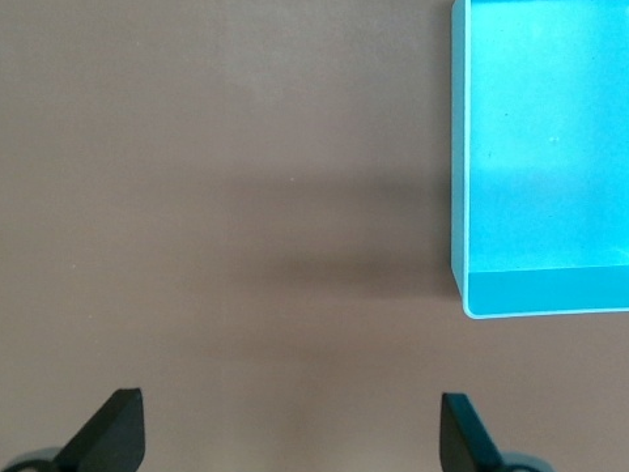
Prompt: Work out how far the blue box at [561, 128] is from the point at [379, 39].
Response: 0.220m.

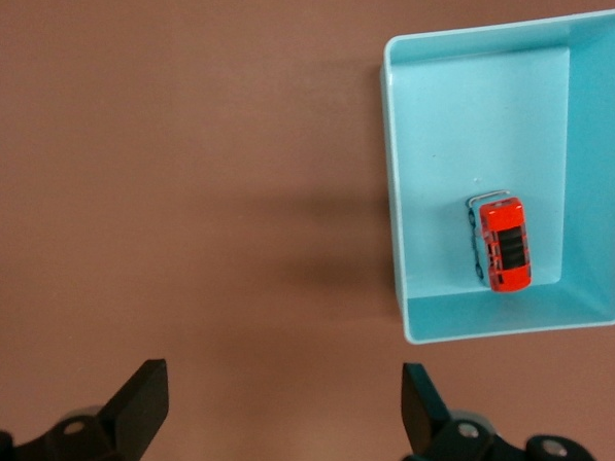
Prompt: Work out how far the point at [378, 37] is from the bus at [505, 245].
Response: 0.285m.

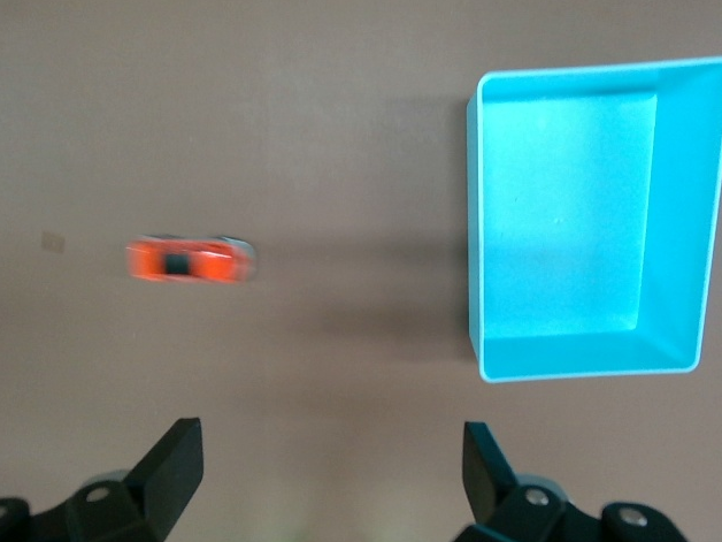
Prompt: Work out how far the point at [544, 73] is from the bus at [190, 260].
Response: 0.442m.

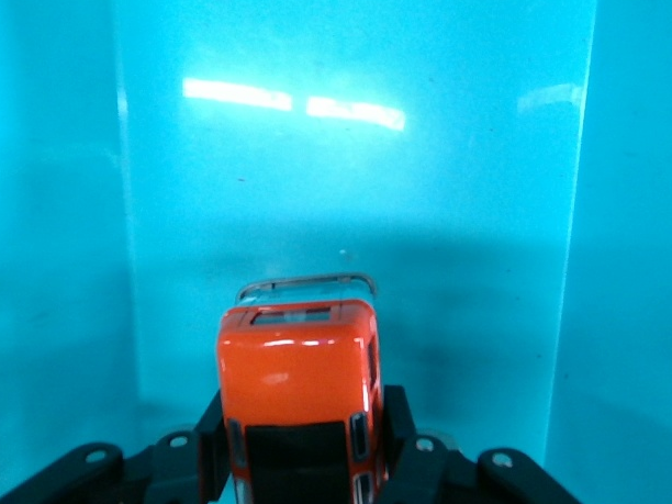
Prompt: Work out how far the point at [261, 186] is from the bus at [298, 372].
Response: 0.109m.

